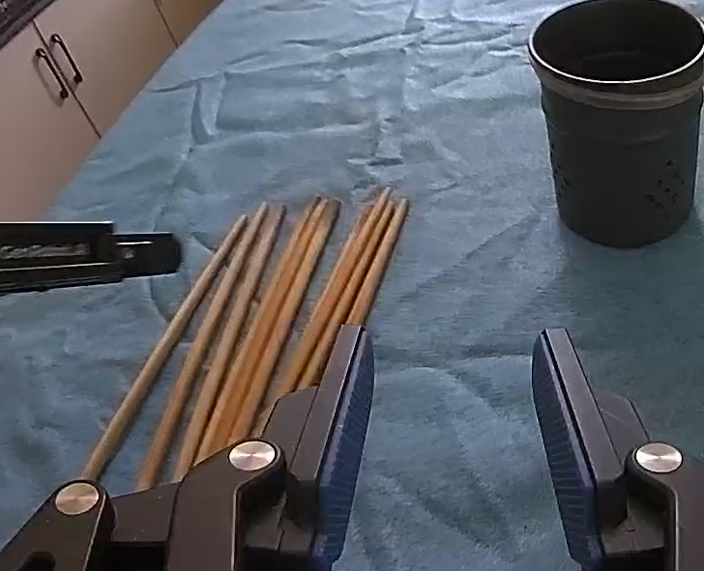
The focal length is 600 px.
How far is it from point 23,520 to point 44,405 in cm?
7.7

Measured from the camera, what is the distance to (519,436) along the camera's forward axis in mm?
233

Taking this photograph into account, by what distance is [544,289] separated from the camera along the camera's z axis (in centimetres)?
27.4

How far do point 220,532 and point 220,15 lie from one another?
27.33 inches

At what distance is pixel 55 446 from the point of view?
12.07 inches

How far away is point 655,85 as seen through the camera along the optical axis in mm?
197

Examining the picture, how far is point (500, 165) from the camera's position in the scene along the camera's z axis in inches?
13.29

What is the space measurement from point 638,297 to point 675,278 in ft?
0.068

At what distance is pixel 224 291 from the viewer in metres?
0.338

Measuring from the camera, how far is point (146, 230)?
16.19 inches

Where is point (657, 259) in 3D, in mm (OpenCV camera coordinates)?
(146, -9, 260)

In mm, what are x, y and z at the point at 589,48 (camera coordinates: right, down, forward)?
(116, -115, 258)

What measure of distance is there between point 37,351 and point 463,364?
283 mm

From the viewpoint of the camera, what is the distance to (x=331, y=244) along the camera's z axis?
343mm

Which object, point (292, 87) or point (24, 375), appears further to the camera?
point (292, 87)

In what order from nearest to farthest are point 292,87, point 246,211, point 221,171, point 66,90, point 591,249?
point 591,249 < point 246,211 < point 221,171 < point 292,87 < point 66,90

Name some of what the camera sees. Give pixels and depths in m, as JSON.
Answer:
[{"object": "dark holder cup", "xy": [618, 130], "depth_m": 0.218}]

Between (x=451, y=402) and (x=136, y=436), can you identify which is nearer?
(x=451, y=402)
